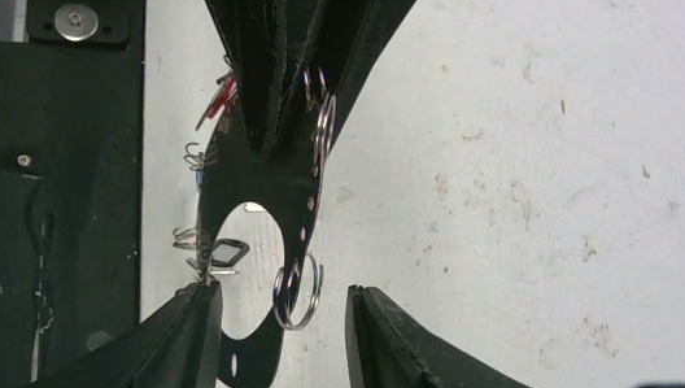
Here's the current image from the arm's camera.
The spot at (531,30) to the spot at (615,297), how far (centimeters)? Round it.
24 cm

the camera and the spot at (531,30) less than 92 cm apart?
yes

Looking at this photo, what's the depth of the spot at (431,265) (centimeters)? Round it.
43 cm

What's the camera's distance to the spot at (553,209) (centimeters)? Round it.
47 cm

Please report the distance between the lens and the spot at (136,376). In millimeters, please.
79 mm

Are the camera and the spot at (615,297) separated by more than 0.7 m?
no

